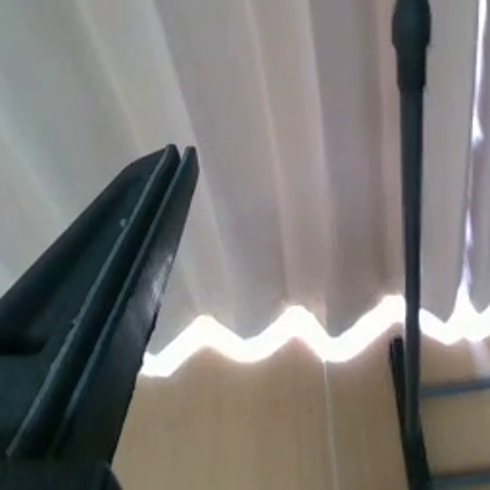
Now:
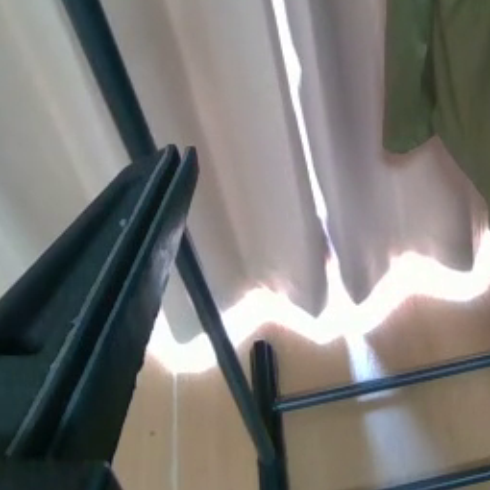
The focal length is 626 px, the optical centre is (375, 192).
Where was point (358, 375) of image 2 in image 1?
[480, 372]
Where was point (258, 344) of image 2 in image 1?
[396, 341]
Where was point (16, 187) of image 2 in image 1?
[244, 212]
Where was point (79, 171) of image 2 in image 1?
[295, 203]
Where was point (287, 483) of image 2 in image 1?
[425, 457]
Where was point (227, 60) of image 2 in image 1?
[430, 129]
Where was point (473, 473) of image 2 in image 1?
out of view
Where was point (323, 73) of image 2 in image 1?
out of view
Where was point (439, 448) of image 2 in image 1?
out of view
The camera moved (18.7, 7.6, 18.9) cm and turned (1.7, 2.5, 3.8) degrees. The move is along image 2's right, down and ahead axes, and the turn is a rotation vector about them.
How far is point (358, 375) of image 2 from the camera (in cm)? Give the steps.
Same point in image 1: (480, 372)
Lens distortion: small
Corrected for the turn = (480, 372) rotated by (-1.7, -2.5, -3.8) degrees = (465, 384)
Parallax in x = 465 − 358 = 107 px
Pixels from centre = 465 − 375 = 90 px
Depth = (focal length × move right − pixels from centre × move ahead) / parallax = (626 × 18.7 − 90 × 18.9) / 107 = (11706.2 − 1701) / 107 = 10005.2 / 107 = 93.5 cm
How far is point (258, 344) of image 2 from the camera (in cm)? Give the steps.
Same point in image 1: (396, 341)
Lens distortion: small
Corrected for the turn = (396, 341) rotated by (-1.7, -2.5, -3.8) degrees = (379, 360)
Parallax in x = 379 − 258 = 121 px
Pixels from centre = 379 − 375 = 4 px
Depth = (focal length × move right − pixels from centre × move ahead) / parallax = (626 × 18.7 − 4 × 18.9) / 121 = (11706.2 − 75.6) / 121 = 11630.6 / 121 = 96.1 cm
